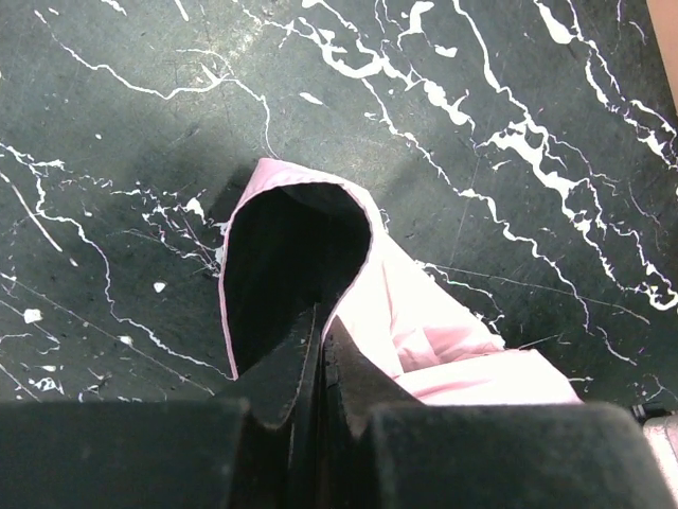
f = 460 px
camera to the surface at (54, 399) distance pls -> The depth is 18.6 centimetres.
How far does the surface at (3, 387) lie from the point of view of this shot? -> Somewhere near 17.8 centimetres.
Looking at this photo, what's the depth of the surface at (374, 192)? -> About 21.6 centimetres.
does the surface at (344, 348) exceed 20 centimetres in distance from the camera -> No
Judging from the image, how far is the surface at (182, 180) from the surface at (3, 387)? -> I'd say 11.0 centimetres.
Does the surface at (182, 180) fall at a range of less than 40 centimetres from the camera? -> Yes
